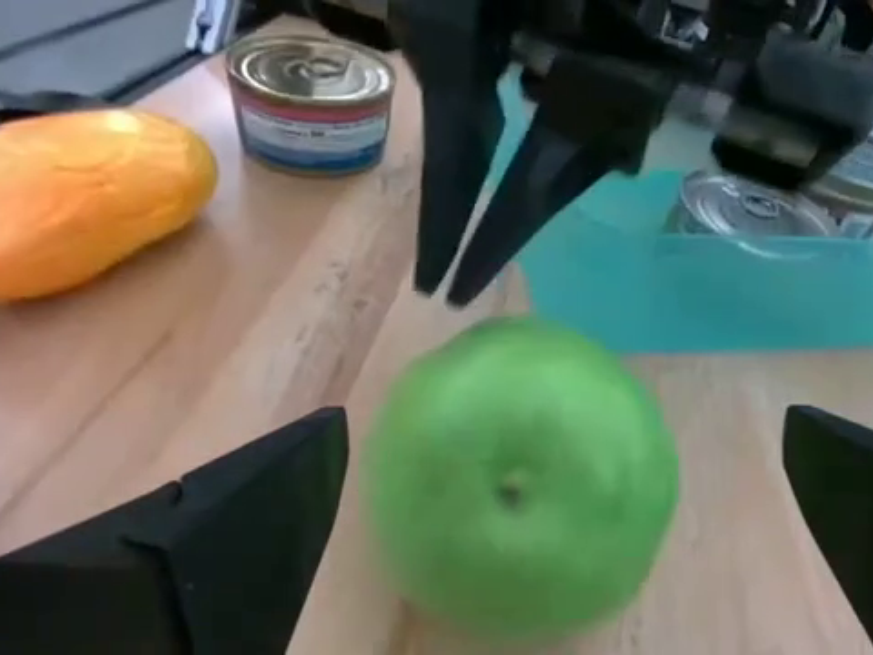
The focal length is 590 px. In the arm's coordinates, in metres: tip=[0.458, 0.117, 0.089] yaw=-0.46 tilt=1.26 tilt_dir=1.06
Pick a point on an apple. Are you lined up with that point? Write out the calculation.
Apple: pixel (519, 477)
Going straight down, the gripper lands at: (547, 486)
Gap right in the image ≈ -0.006 m
Gap up in the image ≈ 0.001 m
Image right, in the arm's axes = (cos(yaw), sin(yaw)) = (cos(-0.46), sin(-0.46)) = (0.896, -0.444)
Image up, in the arm's axes = (-sin(yaw), cos(yaw)) = (0.444, 0.896)
Move = gap right × image right + gap up × image up = -0.006 × (0.896, -0.444) + 0.001 × (0.444, 0.896) = (-0.005, 0.004) m
New position = tip + move = (0.458, 0.117) + (-0.005, 0.004) = (0.453, 0.121) m
Distance to move = √((-0.005)² + 0.004²) = 0.006 m
Lined up (within 0.02 m)? 0.006 < 0.02, so yes
